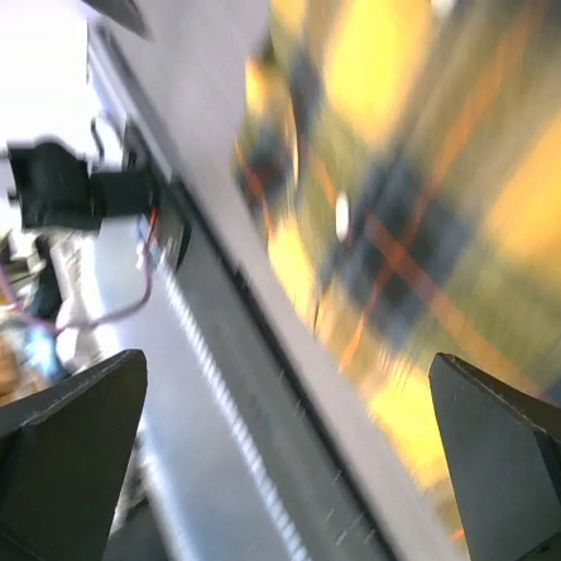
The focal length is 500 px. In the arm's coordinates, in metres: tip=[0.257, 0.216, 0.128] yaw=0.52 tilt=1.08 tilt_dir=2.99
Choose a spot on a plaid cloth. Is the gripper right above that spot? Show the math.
Plaid cloth: at (497, 150)
Going straight down, the gripper lands at: (459, 316)
Offset right in the image ≈ 0.010 m
Offset up in the image ≈ 0.062 m
Image right, in the arm's axes = (cos(yaw), sin(yaw)) = (cos(0.52), sin(0.52)) = (0.868, 0.497)
Image up, in the arm's axes = (-sin(yaw), cos(yaw)) = (-0.497, 0.868)
Move = offset right · image right + offset up · image up = 0.010 · (0.868, 0.497) + 0.062 · (-0.497, 0.868) = (-0.022, 0.059) m
Goal = tip + move = (0.257, 0.216) + (-0.022, 0.059) = (0.235, 0.275) m
Distance to move = √((-0.022)² + 0.059²) = 0.063 m
Lined up (within 0.02 m)? 0.063 ≥ 0.02, so no
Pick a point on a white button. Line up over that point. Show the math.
White button: at (341, 205)
Going straight down, the gripper lands at: (459, 316)
Offset right in the image ≈ -0.071 m
Offset up in the image ≈ 0.036 m
Image right, in the arm's axes = (cos(yaw), sin(yaw)) = (cos(0.52), sin(0.52)) = (0.868, 0.497)
Image up, in the arm's axes = (-sin(yaw), cos(yaw)) = (-0.497, 0.868)
Move = offset right · image right + offset up · image up = -0.071 · (0.868, 0.497) + 0.036 · (-0.497, 0.868) = (-0.080, -0.004) m
Goal = tip + move = (0.257, 0.216) + (-0.080, -0.004) = (0.177, 0.212) m
Distance to move = √((-0.080)² + (-0.004)²) = 0.080 m
Lined up before the move (within 0.02 m)? 0.080 ≥ 0.02, so no
